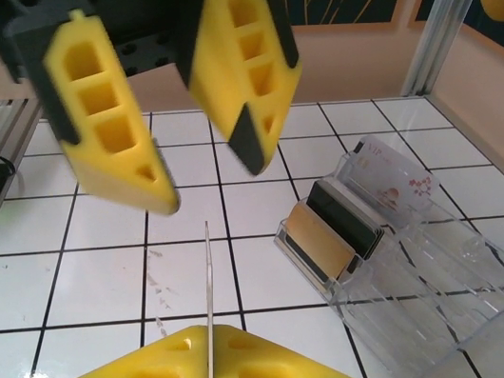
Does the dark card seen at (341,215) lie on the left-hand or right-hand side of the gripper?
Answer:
The dark card seen at (341,215)? right.
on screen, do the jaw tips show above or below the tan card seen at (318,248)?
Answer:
The jaw tips appear below the tan card seen at (318,248) in the image.
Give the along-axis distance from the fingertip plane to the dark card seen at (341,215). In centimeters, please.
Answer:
27.0 cm from the fingertips.
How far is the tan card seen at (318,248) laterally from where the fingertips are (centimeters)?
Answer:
11.7 cm to the right, roughly.
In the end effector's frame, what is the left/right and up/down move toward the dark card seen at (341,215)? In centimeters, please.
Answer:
You'd move 13.7 cm to the right and 10.2 cm down.
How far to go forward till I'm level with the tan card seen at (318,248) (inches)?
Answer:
That'd be 10.5 in.
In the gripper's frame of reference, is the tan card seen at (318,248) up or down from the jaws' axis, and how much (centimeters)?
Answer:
The up/down offset of the tan card seen at (318,248) from the tool axis, in the gripper's frame, is 13.9 cm down.
